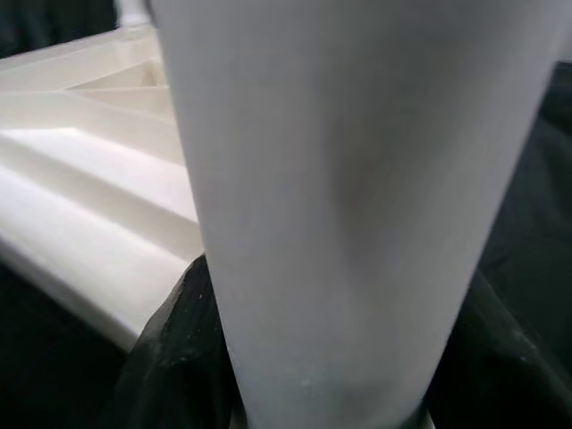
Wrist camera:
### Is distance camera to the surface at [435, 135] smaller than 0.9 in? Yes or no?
no

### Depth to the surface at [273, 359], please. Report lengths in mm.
55 mm

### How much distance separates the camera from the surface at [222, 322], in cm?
6.0 cm

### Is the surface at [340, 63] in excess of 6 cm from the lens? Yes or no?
no

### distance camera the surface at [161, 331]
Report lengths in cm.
5.9 cm

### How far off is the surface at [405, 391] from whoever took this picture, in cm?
5.7 cm

